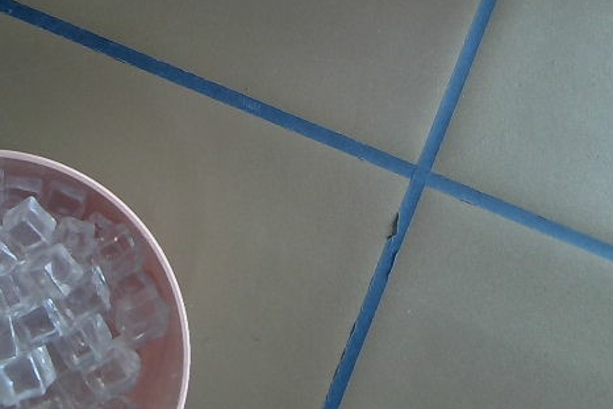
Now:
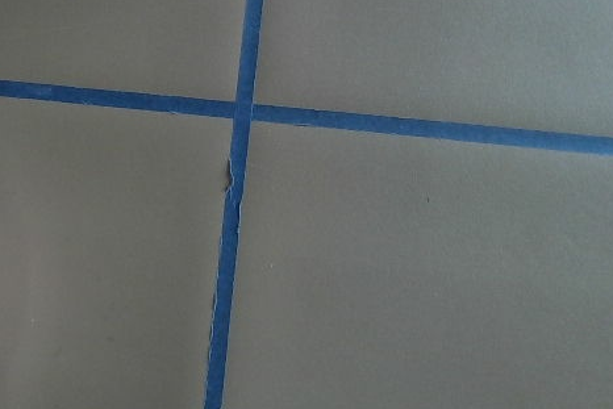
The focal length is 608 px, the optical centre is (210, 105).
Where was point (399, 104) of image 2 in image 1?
[545, 206]
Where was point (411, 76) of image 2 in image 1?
[561, 186]
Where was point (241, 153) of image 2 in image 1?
[409, 210]
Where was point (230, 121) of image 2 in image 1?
[408, 180]
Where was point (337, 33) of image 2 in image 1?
[515, 132]
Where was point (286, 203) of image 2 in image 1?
[434, 262]
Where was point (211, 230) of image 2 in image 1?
[366, 269]
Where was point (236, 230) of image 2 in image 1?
[387, 274]
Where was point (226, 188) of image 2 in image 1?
[389, 237]
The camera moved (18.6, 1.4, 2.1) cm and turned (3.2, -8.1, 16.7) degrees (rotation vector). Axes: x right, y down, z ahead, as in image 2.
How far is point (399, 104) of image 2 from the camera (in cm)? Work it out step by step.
Match in image 1: (545, 206)
Lens distortion: small
Corrected for the turn = (545, 206) rotated by (-3.2, 8.1, -16.7) degrees = (692, 127)
Shift in x = 692 - 399 = 293 px
Pixels from centre = 692 - 210 = 482 px
Depth = (focal length × move right - pixels from centre × move ahead) / shift = (608 × 18.6 - 482 × 2.1) / 293 = (11308.8 - 1012.2) / 293 = 10296.6 / 293 = 35.1 cm
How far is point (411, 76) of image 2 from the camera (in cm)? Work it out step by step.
Match in image 1: (561, 186)
Lens distortion: small
Corrected for the turn = (561, 186) rotated by (-3.2, 8.1, -16.7) degrees = (703, 101)
Shift in x = 703 - 411 = 292 px
Pixels from centre = 703 - 210 = 493 px
Depth = (focal length × move right - pixels from centre × move ahead) / shift = (608 × 18.6 - 493 × 2.1) / 292 = (11308.8 - 1035.3) / 292 = 10273.5 / 292 = 35.2 cm
